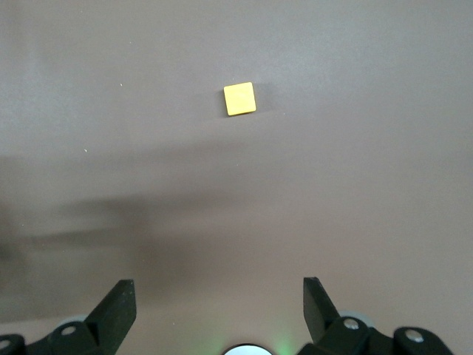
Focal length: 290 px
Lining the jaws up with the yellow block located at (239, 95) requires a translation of 1.6 centimetres to the right and 16.5 centimetres up.
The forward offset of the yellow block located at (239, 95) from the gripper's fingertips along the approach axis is 36.3 centimetres.
